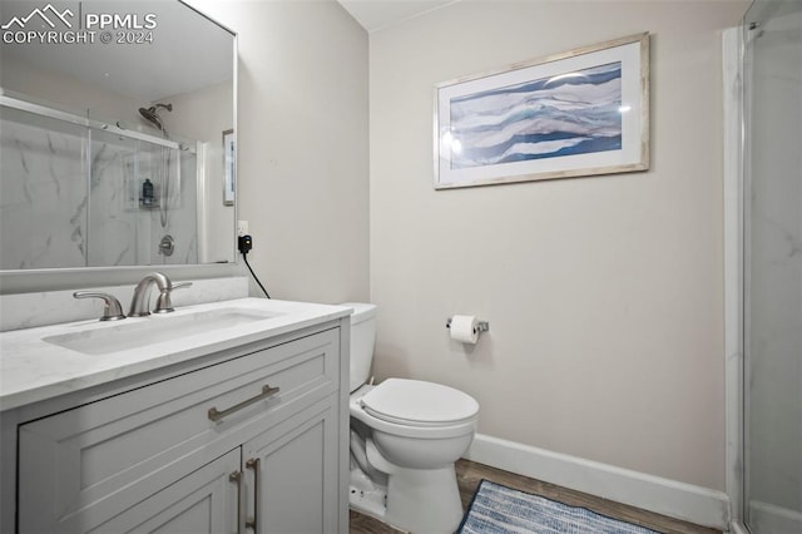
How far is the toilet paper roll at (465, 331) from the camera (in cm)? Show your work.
Edges: (448, 332), (478, 332)
True size ≈ 14.8 cm
Apparent size = 478 − 448 = 30 px
Focal length ≈ 340 px
Distance from the camera = focal length × true size / apparent size = 340 × 14.8 / 30 = 167.7 cm
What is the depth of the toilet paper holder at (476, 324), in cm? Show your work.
Edges: (446, 320), (489, 328)
True size ≈ 22.1 cm
Apparent size = √((489 − 446)² + (328 − 320)²) = 44 px
Distance from the camera = focal length × true size / apparent size = 340 × 22.1 / 44 = 170.8 cm
